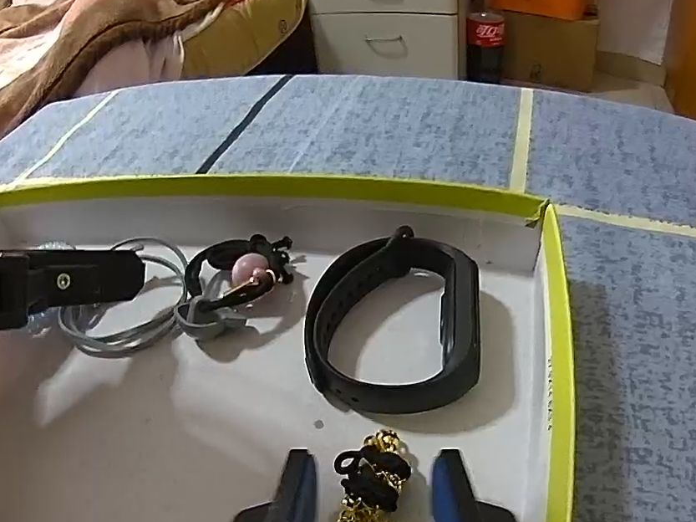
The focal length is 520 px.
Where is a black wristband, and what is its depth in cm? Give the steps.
Pixel: (371, 264)
Opposite edges: (305, 322), (479, 318)
Apparent span = sqrt((479 - 305)^2 + (322 - 318)^2) = 174 px
True span: about 5.2 cm
Depth = focal length * true span / apparent span = 520 * 5.2 / 174 = 15.5 cm
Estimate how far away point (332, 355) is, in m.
0.17
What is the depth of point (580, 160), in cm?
22.3
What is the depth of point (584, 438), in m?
0.14
